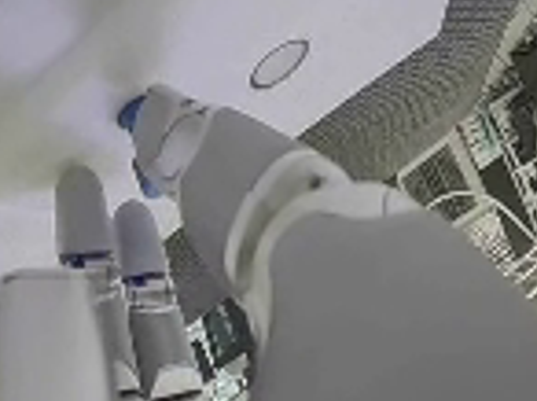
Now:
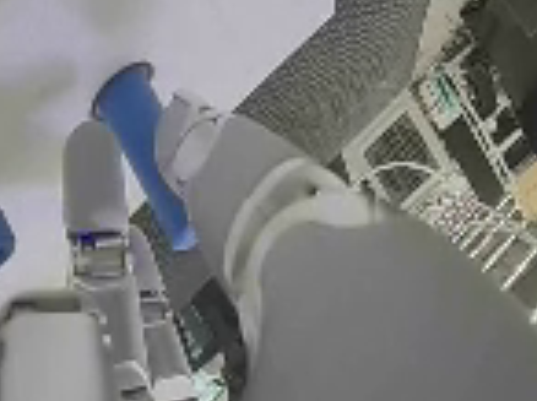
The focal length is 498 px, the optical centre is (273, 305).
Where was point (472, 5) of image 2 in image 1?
[523, 48]
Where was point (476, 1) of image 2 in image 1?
[527, 45]
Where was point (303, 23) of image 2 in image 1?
[418, 37]
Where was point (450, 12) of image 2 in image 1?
[503, 52]
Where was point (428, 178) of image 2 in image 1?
[468, 211]
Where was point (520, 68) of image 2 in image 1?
out of view
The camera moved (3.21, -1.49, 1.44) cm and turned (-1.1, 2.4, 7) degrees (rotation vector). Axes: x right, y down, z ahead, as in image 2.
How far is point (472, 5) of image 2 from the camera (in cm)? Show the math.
Same point in image 1: (523, 48)
Lens distortion: too large to triangulate
Estimated depth ≈ 214.9 cm
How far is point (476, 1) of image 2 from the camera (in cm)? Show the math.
Same point in image 1: (527, 45)
Lens distortion: too large to triangulate
Estimated depth ≈ 212.9 cm
